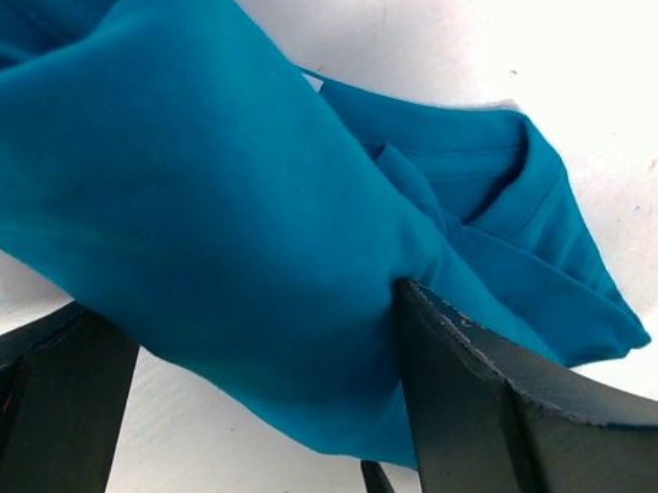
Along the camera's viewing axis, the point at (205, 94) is 0.100 m out.
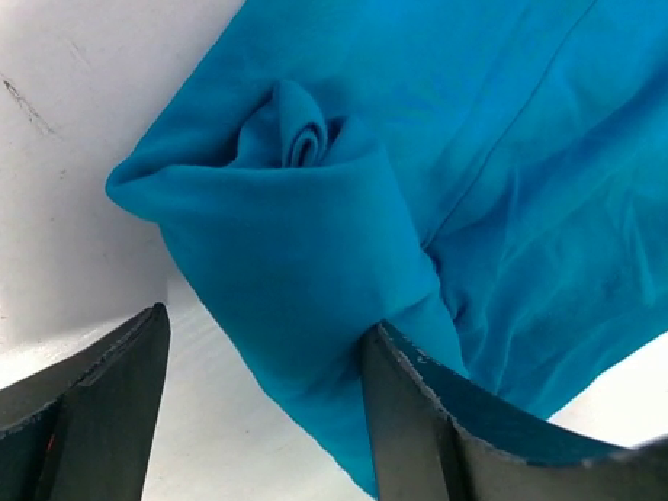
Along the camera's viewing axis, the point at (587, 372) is 0.240 m out.
